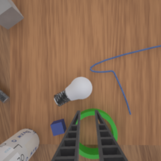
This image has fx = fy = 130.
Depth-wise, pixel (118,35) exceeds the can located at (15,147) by 5.5 centimeters.
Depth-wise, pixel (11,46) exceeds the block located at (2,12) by 4.3 centimeters.
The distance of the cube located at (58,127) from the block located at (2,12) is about 23.2 centimeters.
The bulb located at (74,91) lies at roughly 22.7 centimeters from the camera.
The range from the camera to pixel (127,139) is 25.8 centimeters.
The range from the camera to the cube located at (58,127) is 24.6 centimeters.
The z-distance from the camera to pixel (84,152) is 24.1 centimeters.
